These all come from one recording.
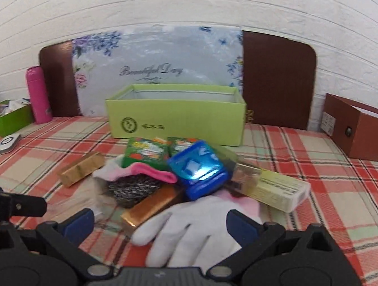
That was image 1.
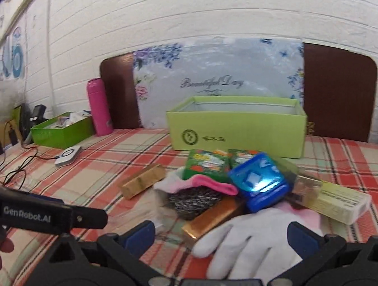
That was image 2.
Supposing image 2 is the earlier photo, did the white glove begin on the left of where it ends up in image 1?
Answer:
no
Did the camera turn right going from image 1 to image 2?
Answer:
no
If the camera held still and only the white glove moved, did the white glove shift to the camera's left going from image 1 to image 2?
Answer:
no
